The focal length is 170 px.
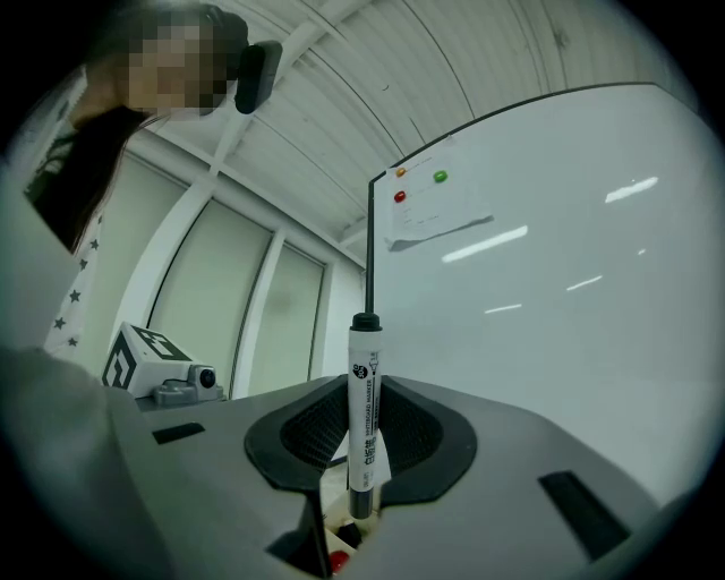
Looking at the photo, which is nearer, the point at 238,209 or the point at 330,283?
the point at 238,209

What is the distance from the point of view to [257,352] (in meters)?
1.456

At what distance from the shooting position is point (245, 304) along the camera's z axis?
4.811 feet

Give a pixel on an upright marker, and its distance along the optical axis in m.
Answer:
(364, 360), 0.082 m

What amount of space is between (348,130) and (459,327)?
1.666 m

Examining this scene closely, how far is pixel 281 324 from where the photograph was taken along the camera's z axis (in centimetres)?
172.6

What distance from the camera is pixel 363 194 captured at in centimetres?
168.0

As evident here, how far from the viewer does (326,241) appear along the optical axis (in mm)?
2190

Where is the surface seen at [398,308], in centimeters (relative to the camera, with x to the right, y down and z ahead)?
(5.5, 3.3, 27.0)

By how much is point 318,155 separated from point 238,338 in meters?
1.842

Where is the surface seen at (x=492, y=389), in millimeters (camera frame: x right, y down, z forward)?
(141, 110, 145)

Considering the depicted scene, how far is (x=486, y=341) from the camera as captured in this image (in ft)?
0.555

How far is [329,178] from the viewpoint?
152.9cm

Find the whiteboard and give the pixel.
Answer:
(544, 295)

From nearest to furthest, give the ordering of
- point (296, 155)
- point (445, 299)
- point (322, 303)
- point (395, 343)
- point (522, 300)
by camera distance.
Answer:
point (522, 300) → point (445, 299) → point (395, 343) → point (296, 155) → point (322, 303)

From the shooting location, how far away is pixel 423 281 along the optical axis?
0.256 m

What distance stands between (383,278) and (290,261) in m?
1.929

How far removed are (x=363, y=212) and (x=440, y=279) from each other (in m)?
1.863

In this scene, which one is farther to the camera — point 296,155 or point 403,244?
point 296,155
